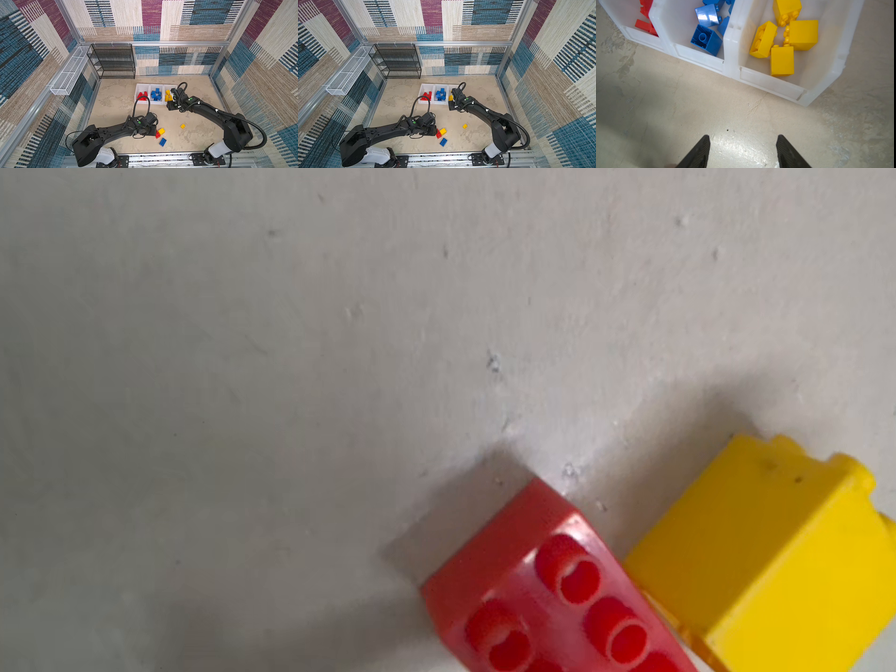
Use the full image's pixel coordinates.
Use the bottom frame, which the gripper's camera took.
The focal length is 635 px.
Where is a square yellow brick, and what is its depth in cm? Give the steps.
Position in the image: (768, 580)
Edge pixels: (700, 657), (869, 470)
Apparent span = sqrt((869 - 700)^2 + (657 - 470)^2) = 252 px
Real span: about 4.2 cm
Distance from the camera = focal length * real span / apparent span = 635 * 4.2 / 252 = 10.6 cm
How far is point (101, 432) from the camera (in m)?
0.099
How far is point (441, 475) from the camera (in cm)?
11.8
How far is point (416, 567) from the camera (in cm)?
12.1
